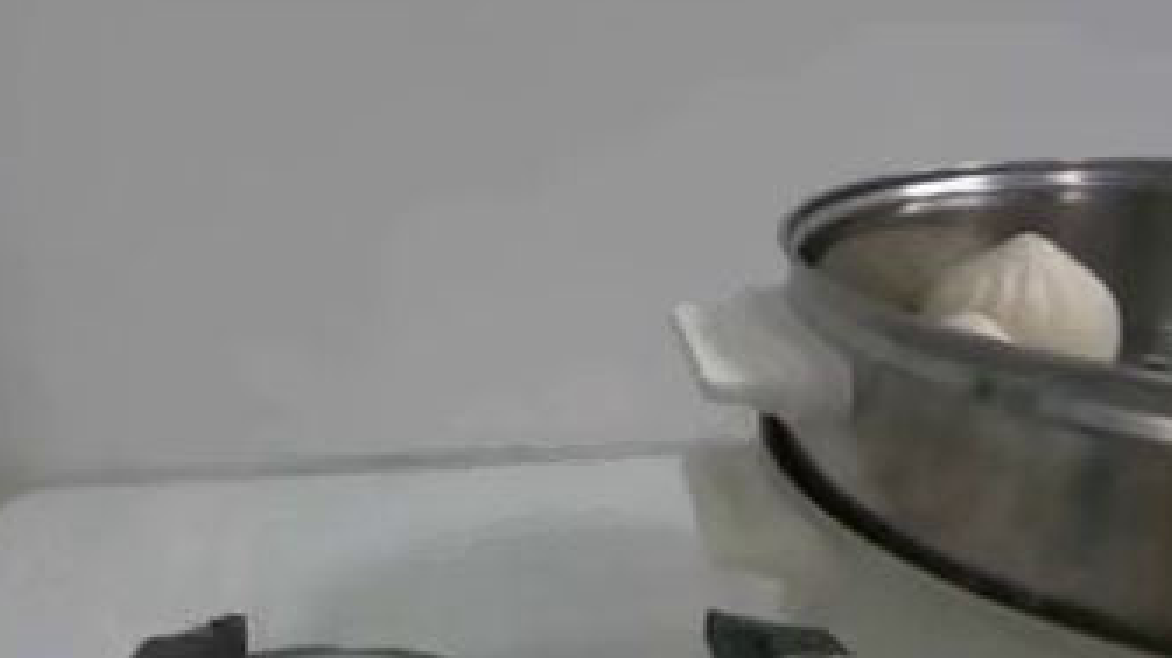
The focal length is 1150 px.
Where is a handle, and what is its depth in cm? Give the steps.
Location: (764, 365)
Edge pixels: (698, 375), (827, 343)
Size in pixels = √((827 − 698)² + (375 − 343)²) = 133 px
Real size ≈ 4.1 cm
Distance from the camera = focal length × real size / size in pixels = 1150 × 4.1 / 133 = 35.5 cm
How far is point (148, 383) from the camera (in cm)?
74.8
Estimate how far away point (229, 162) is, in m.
0.700
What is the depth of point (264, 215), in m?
0.711
